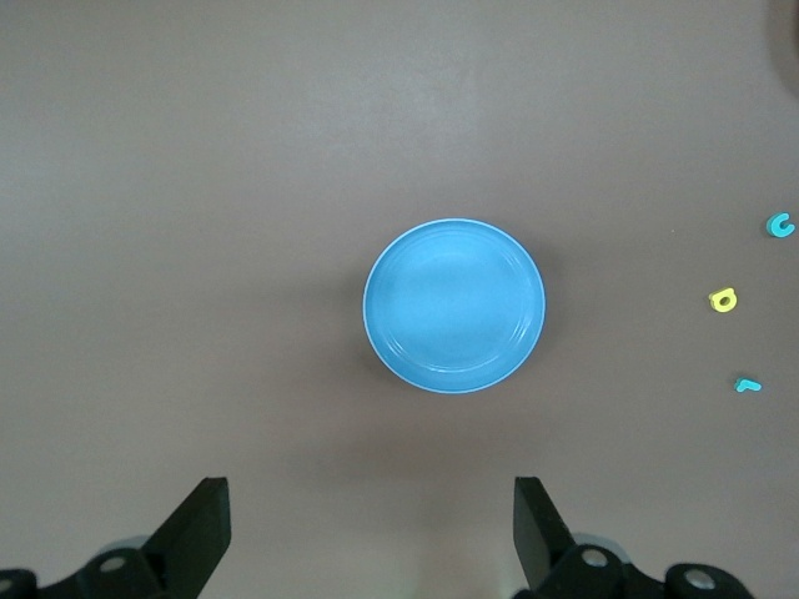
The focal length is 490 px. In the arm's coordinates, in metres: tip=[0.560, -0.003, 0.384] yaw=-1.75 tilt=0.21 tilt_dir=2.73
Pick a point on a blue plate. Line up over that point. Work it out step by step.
Blue plate: at (453, 296)
Spot straight below the gripper: (409, 262)
Error right in the picture ≈ 0.048 m
Error up in the picture ≈ -0.040 m
Picture right, in the arm's axes = (cos(yaw), sin(yaw)) = (cos(-1.75), sin(-1.75)) = (-0.178, -0.984)
Picture up, in the arm's axes = (-sin(yaw), cos(yaw)) = (0.984, -0.178)
Move = error right * picture right + error up * picture up = 0.048 * (-0.178, -0.984) + (-0.040) * (0.984, -0.178) = (-0.048, -0.040) m
New position = tip + move = (0.560, -0.003) + (-0.048, -0.040) = (0.512, -0.043) m
Distance to move = sqrt((-0.048)^2 + (-0.040)^2) = 0.062 m
Lined up to begin with (within 0.02 m)? 0.062 >= 0.02, so no
